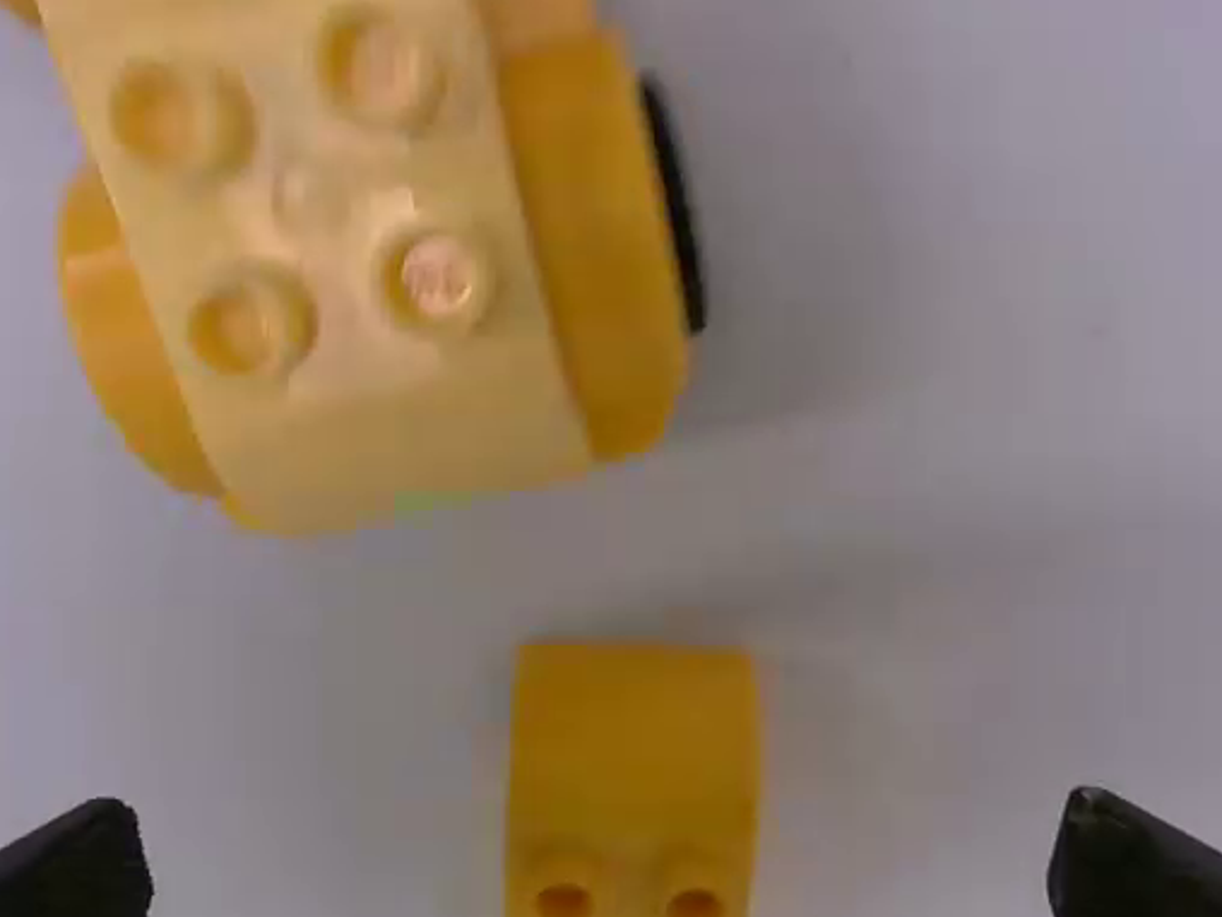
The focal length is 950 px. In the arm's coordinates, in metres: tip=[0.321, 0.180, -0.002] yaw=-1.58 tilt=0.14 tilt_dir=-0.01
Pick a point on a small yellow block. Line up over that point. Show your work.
Small yellow block: at (636, 841)
Spot straight below the gripper: (596, 762)
Offset right in the picture ≈ 0.004 m
Offset up in the picture ≈ -0.009 m
Picture right, in the arm's axes = (cos(yaw), sin(yaw)) = (cos(-1.58), sin(-1.58)) = (-0.009, -1.000)
Picture up, in the arm's axes = (-sin(yaw), cos(yaw)) = (1.000, -0.009)
Move = offset right × picture right + offset up × picture up = 0.004 × (-0.009, -1.000) + (-0.009) × (1.000, -0.009) = (-0.009, -0.004) m
Goal = tip + move = (0.321, 0.180) + (-0.009, -0.004) = (0.312, 0.176) m
Distance to move = √((-0.009)² + (-0.004)²) = 0.010 m
Lined up already (within 0.02 m)? 0.010 < 0.02, so yes
